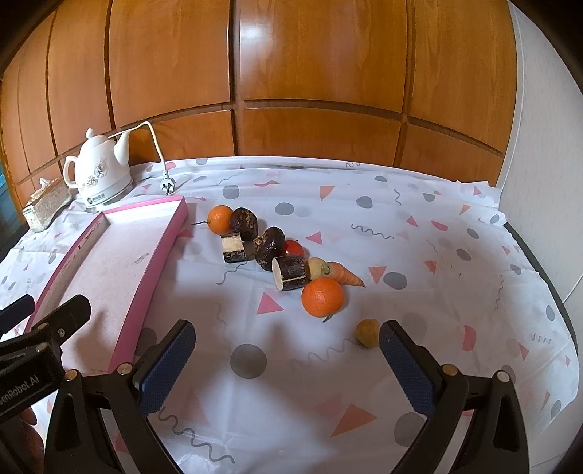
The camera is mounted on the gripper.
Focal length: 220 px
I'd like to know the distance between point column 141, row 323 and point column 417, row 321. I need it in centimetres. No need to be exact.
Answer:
28 centimetres
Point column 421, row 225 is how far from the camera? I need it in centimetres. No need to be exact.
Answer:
34 centimetres
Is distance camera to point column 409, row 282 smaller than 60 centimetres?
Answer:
yes
